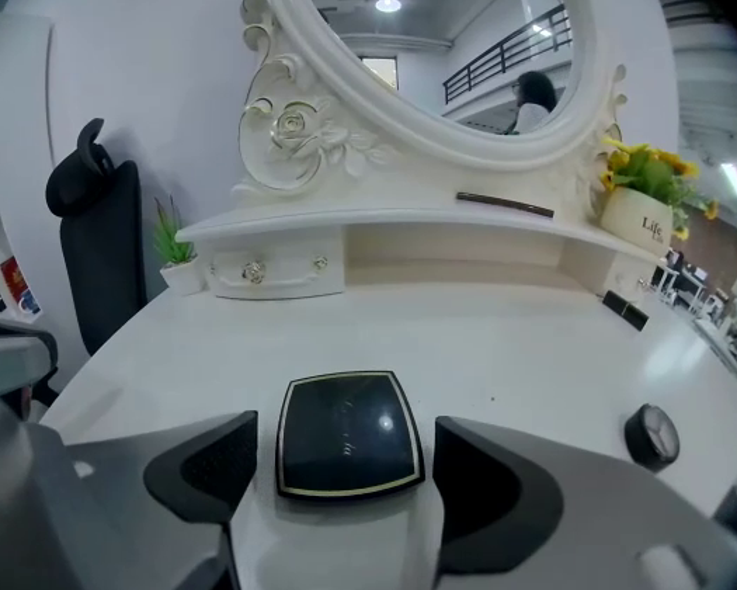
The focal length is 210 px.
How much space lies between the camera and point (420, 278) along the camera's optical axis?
268 mm

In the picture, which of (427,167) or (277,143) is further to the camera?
(427,167)

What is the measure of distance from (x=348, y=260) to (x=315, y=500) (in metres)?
0.284

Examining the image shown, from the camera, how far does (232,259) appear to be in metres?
0.196

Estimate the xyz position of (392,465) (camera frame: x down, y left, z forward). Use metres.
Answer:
(0.071, -0.011, 0.073)

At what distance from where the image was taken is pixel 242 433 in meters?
0.060

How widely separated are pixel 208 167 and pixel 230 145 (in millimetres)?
66

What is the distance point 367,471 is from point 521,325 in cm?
19.5

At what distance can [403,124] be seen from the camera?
22.7cm

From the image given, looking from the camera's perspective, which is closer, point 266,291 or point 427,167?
point 266,291

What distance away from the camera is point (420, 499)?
0.239ft

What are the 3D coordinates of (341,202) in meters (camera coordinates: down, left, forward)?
(-0.107, 0.029, 0.237)

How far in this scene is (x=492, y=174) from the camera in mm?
267

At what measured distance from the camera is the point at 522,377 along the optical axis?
0.134 meters

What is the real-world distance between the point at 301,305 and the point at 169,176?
445mm

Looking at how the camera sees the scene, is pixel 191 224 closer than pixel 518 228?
No

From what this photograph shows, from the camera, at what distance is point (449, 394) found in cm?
12.6

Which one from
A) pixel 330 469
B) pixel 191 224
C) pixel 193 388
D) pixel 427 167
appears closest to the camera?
pixel 330 469

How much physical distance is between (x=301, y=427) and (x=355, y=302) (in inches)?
5.75

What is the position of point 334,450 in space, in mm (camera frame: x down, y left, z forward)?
(68, 14, 78)

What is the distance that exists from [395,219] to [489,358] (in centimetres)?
13.9

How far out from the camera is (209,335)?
0.560 feet

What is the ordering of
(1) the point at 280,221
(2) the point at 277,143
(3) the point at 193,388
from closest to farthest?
1. (3) the point at 193,388
2. (1) the point at 280,221
3. (2) the point at 277,143
